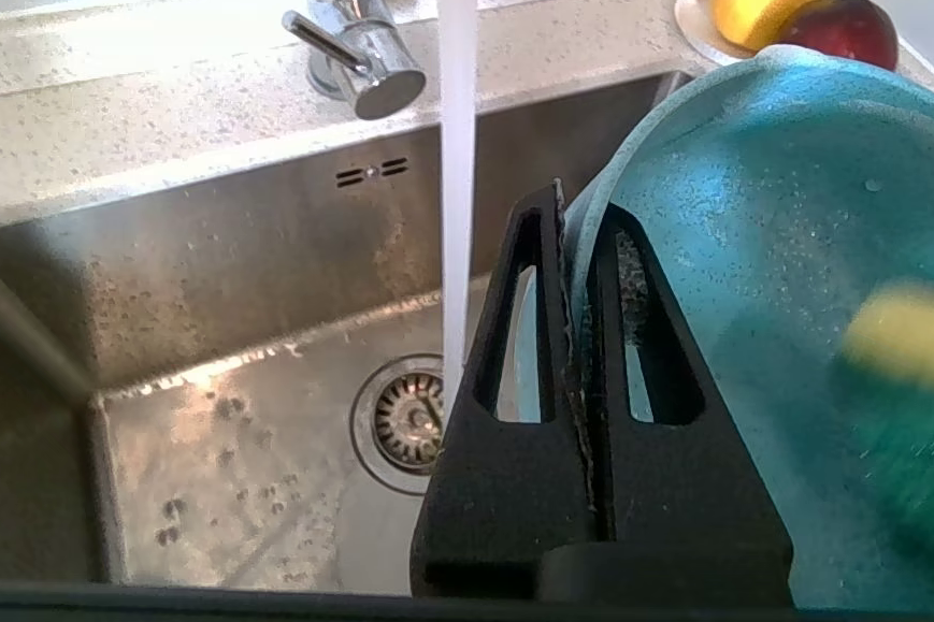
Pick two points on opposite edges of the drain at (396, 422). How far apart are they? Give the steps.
True span ≈ 10.8 cm
Opposite edges: (396, 359), (396, 490)
Span in pixels = 490 − 359 = 131 px
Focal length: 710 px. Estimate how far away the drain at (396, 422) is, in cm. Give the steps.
Depth = focal length × true span ÷ span in pixels = 710 × 10.8 ÷ 131 = 58.5 cm
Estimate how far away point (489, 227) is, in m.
0.59
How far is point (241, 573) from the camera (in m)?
0.51
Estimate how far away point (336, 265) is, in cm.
53.8
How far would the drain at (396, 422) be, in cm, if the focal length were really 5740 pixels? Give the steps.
Depth = focal length × true span ÷ span in pixels = 5740 × 10.8 ÷ 131 = 473.2 cm
